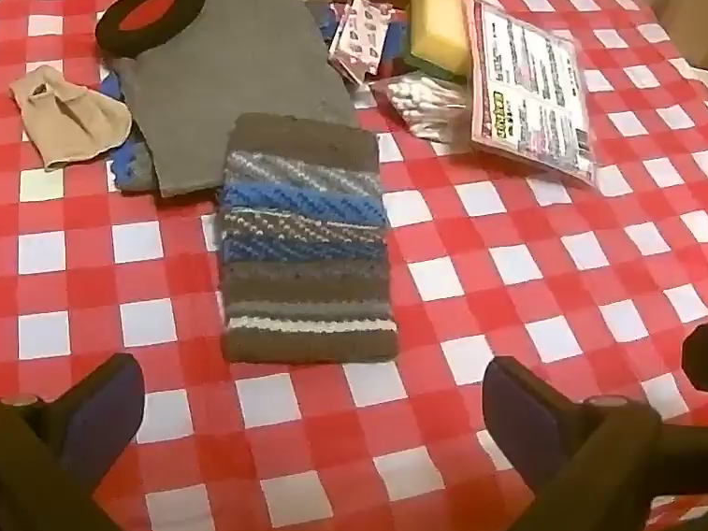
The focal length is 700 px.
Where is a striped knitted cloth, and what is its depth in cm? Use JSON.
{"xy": [304, 247], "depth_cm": 38.5}
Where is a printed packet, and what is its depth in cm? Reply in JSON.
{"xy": [532, 90], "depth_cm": 48.1}
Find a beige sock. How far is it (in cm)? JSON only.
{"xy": [66, 115], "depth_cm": 43.3}
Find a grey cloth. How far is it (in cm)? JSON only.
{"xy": [233, 75], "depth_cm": 45.6}
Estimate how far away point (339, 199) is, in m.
0.398
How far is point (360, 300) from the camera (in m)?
0.368
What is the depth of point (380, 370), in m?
0.360
